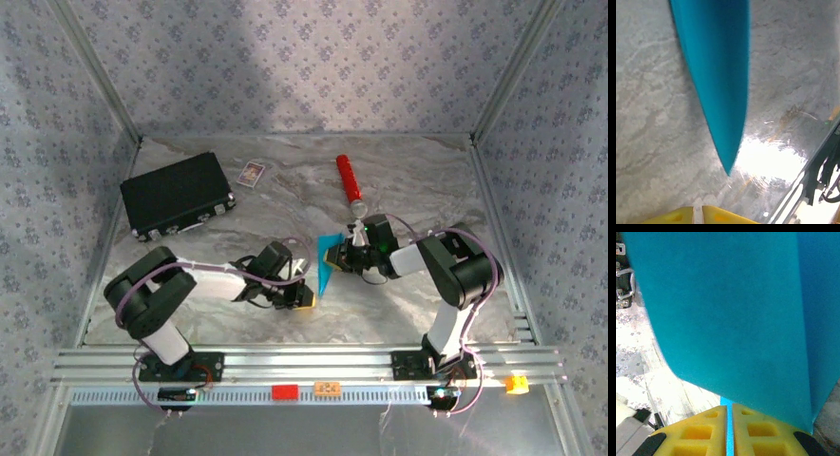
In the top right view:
(1) Estimate how far the plane near 715,64 sits to the left or right of the gripper tips. Measure in cm.
Solution: 0.6 cm to the right
(2) if the hand moves 3.5 cm straight ahead, does it still fall short of the plane near 715,64
Solution: no
